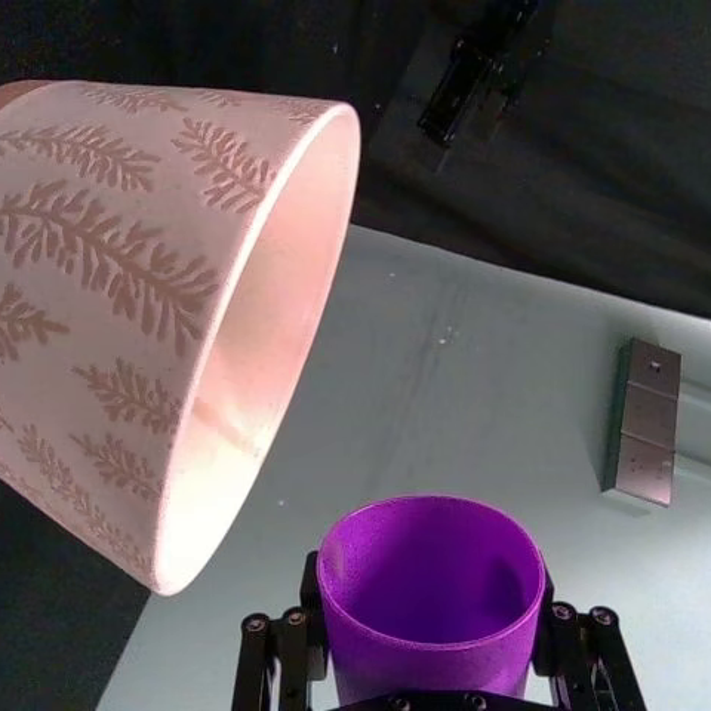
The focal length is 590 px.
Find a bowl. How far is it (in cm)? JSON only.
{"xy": [134, 311], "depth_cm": 9.9}
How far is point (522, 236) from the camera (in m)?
0.902
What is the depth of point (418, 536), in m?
0.160
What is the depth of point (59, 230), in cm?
10.4
